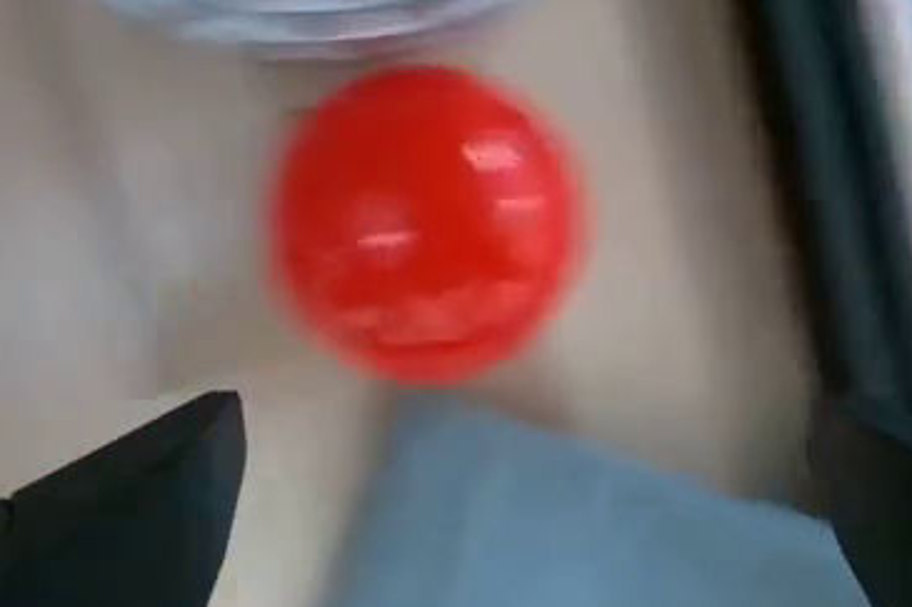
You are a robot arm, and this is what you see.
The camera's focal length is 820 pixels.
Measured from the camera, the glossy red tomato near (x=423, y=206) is 125 millimetres away.
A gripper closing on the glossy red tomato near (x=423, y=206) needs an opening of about 50 millimetres.
